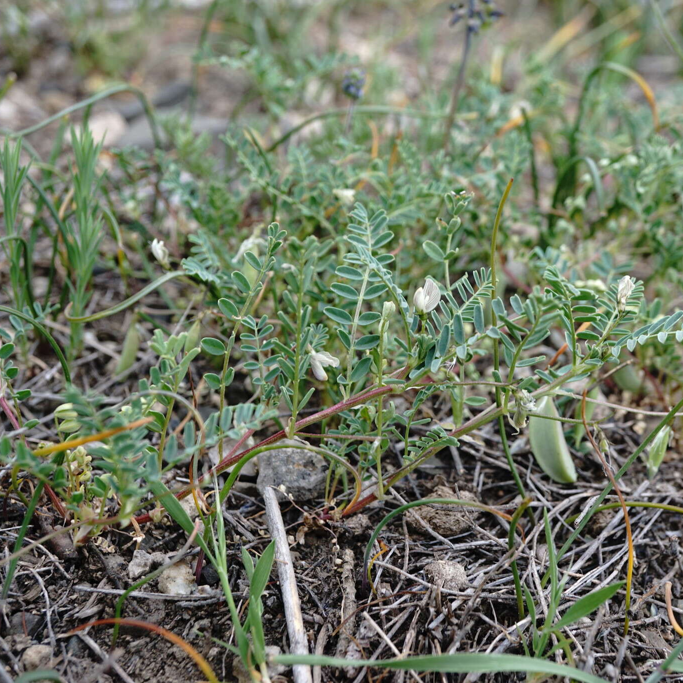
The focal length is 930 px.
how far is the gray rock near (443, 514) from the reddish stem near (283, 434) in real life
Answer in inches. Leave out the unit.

2.3

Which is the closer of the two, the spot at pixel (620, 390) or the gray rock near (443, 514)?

gray rock near (443, 514)

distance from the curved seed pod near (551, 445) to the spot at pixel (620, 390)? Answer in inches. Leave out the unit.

2.1

